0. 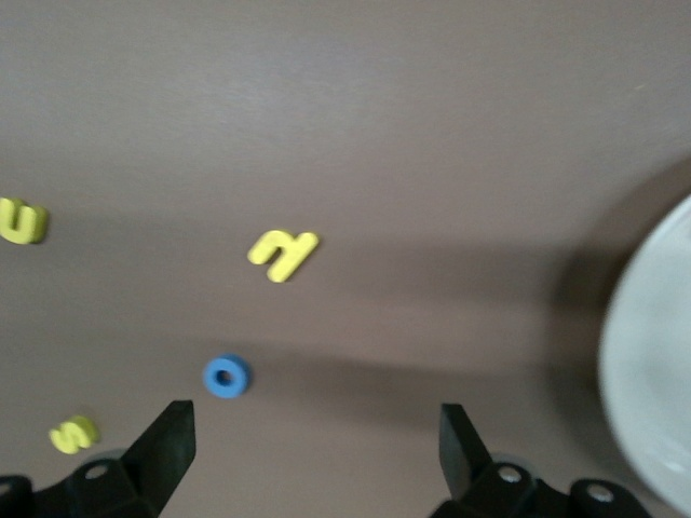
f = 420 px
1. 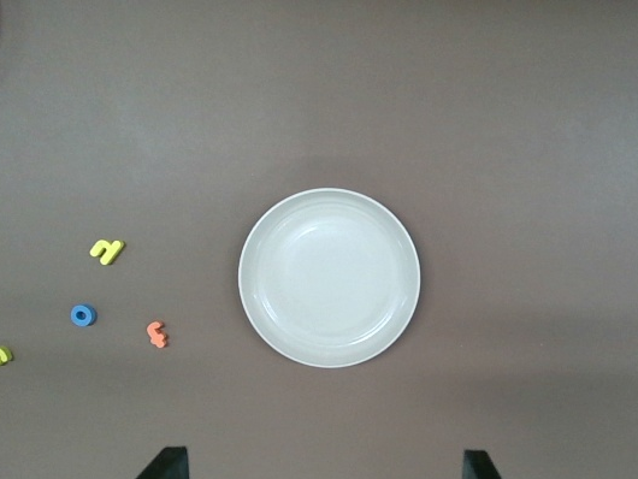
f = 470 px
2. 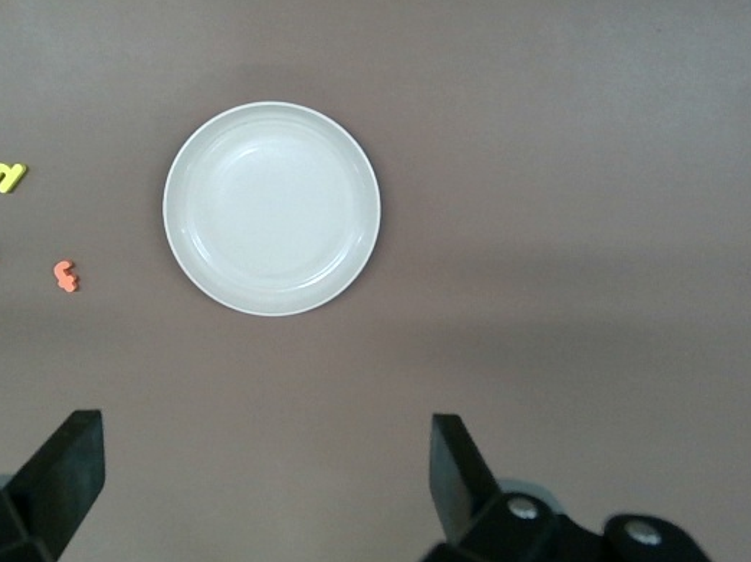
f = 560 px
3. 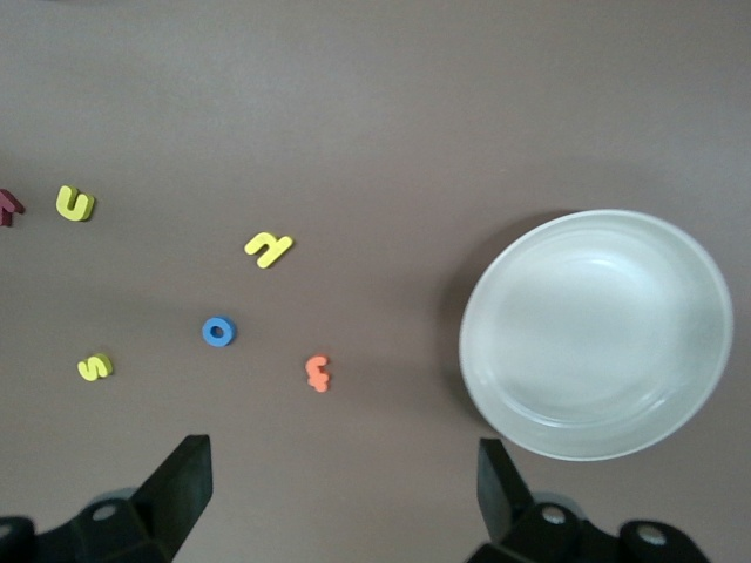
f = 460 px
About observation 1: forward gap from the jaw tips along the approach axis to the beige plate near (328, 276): 37.1 centimetres
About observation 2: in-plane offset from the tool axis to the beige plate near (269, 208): 2.3 centimetres to the left / 3.2 centimetres up
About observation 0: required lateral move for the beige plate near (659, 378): right
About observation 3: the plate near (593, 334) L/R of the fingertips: right
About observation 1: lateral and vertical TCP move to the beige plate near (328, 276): 2.3 centimetres to the left / 3.3 centimetres up
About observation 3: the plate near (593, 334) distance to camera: 35.7 centimetres
